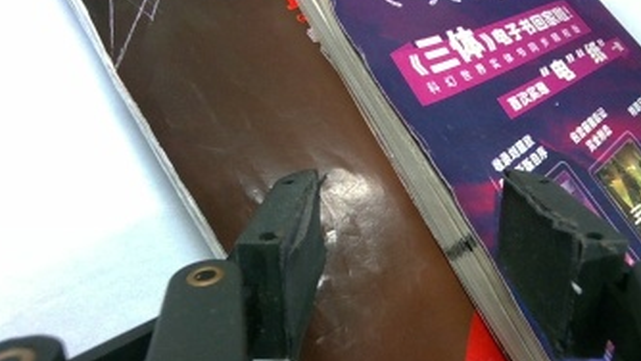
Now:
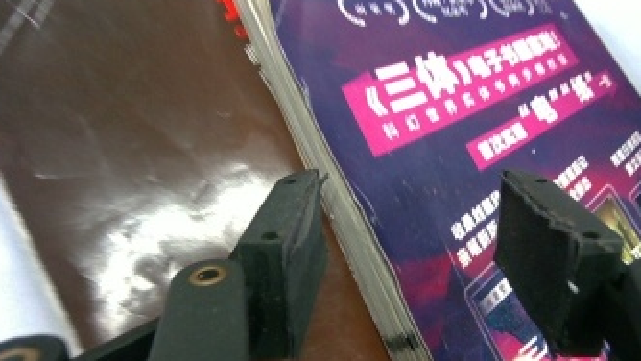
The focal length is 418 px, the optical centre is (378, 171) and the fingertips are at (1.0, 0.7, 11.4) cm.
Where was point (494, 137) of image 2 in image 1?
[520, 93]
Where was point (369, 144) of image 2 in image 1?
[417, 97]
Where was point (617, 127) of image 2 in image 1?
[631, 84]
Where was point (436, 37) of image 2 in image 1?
[462, 14]
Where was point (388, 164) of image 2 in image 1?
[434, 112]
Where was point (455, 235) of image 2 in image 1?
[496, 167]
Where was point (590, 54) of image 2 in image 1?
[600, 24]
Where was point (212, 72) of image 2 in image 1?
[283, 49]
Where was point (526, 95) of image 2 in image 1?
[546, 58]
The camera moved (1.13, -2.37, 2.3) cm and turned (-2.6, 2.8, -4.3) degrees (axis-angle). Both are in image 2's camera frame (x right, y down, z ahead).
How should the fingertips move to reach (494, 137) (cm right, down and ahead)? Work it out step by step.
Match in image 1: (520, 93)
Lens distortion: small
Corrected for the turn = (520, 93) rotated by (2.6, -2.8, 4.3) degrees = (505, 85)
Parallax in y = 85 - 137 = -52 px
Pixels from centre = 85 - 171 = -86 px
Depth = (focal length * move down - pixels from centre * move ahead) / parallax = (418 * (-2.37) - (-86) * 2.3) / (-52) = (-990.66 - (-197.8)) / (-52) = -792.86 / (-52) = 15.2 cm
Right of the camera = (x - centre x) * depth / focal length = (494 - 378) * 15.2 / 418 = 4.2 cm
Down from the camera = (y - centre y) * depth / focal length = (137 - 171) * 15.2 / 418 = -1.2 cm
Offset = (right, down, depth) - fingertips = (4.2, -1.2, 15.2) - (1.0, 0.7, 11.4) = (3.2, -1.9, 3.8) cm
Between the fingers? no
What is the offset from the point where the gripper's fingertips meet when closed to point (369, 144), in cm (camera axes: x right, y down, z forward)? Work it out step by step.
Match in image 1: (417, 97)
Lens distortion: small
Corrected for the turn = (417, 97) rotated by (2.6, -2.8, 4.3) degrees = (403, 80)
Parallax in y = 80 - 144 = -64 px
Pixels from centre = 80 - 171 = -91 px
Depth = (focal length * move down - pixels from centre * move ahead) / parallax = (418 * (-2.37) - (-91) * 2.3) / (-64) = (-990.66 - (-209.3)) / (-64) = -781.36 / (-64) = 12.2 cm
Right of the camera = (x - centre x) * depth / focal length = (369 - 378) * 12.2 / 418 = -0.3 cm
Down from the camera = (y - centre y) * depth / focal length = (144 - 171) * 12.2 / 418 = -0.8 cm
Offset = (right, down, depth) - fingertips = (-0.3, -0.8, 12.2) - (1.0, 0.7, 11.4) = (-1.3, -1.5, 0.8) cm
Between the fingers? maybe
